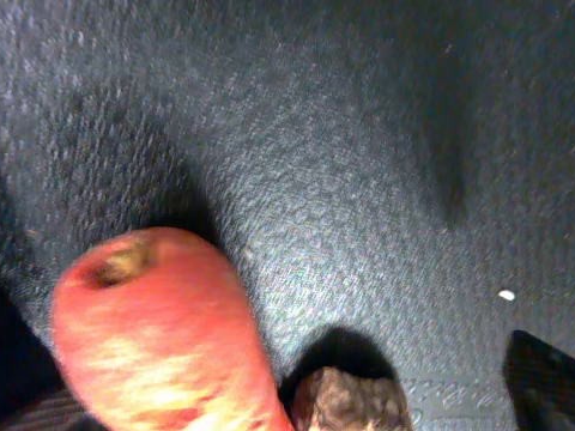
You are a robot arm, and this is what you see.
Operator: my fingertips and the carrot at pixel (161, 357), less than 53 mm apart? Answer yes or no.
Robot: Yes
